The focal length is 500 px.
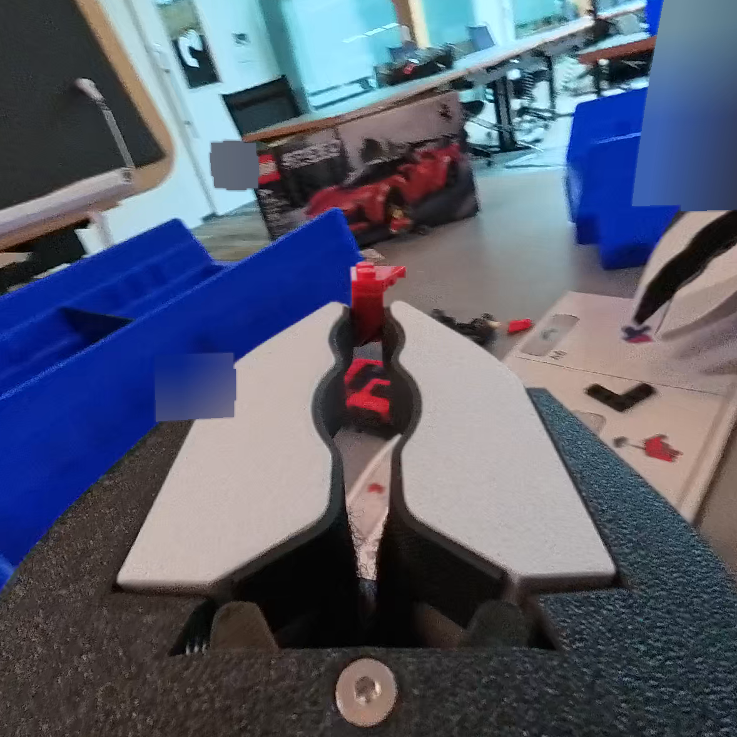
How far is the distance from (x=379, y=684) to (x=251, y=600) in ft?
0.069

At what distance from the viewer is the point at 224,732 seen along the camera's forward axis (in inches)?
1.93

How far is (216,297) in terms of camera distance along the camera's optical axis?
0.955ft

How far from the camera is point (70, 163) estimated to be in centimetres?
43.4

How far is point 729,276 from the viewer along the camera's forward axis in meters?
0.230

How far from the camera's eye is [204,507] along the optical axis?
7.5 centimetres

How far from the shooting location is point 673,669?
57 mm

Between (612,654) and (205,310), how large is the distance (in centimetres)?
26.9

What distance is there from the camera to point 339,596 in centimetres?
19.6

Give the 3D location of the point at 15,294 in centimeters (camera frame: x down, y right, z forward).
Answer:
(-5.9, -27.6, 38.9)

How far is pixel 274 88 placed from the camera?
290.5cm

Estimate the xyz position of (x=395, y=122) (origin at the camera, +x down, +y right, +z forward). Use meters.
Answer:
(-0.285, 0.029, 0.566)

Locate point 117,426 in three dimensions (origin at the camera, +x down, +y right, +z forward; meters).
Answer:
(0.029, -0.131, 0.263)

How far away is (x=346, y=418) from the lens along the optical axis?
30.7cm
